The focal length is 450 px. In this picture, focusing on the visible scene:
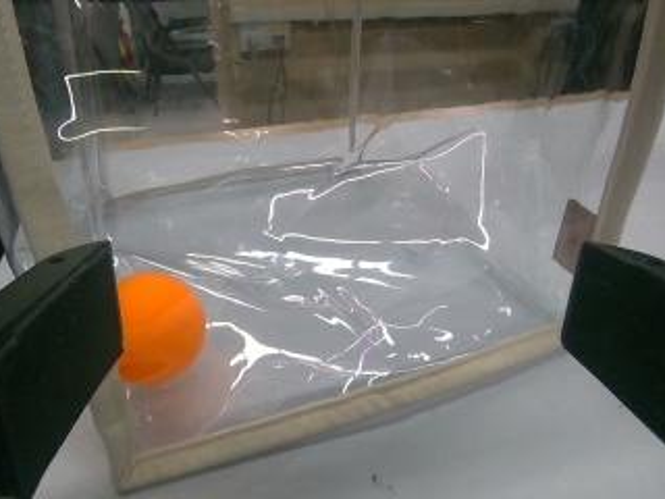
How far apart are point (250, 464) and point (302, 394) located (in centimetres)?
3.6

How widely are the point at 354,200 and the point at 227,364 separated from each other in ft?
0.580

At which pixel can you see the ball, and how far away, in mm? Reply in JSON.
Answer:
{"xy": [156, 329], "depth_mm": 160}

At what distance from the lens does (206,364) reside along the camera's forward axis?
0.640 ft

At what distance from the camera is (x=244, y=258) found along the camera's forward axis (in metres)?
0.265

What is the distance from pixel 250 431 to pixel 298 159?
0.930 feet

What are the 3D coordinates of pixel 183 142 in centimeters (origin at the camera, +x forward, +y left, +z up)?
(43.6, 14.8, 10.6)

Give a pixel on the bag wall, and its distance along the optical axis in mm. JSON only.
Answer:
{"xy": [391, 260], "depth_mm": 270}

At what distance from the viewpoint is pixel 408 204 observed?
33.5 centimetres

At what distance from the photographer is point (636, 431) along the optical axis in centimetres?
17.8

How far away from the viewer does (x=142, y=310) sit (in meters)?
0.161

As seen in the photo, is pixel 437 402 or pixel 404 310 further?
pixel 404 310

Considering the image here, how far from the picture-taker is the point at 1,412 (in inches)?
2.06

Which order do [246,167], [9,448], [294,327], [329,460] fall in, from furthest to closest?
[246,167], [294,327], [329,460], [9,448]

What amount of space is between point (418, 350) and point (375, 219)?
0.123 m

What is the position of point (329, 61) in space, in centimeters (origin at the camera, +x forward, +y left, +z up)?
(45.8, 0.4, 19.1)

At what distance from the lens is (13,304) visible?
61 millimetres

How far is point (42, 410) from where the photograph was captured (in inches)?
2.40

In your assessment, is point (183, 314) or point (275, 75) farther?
point (275, 75)
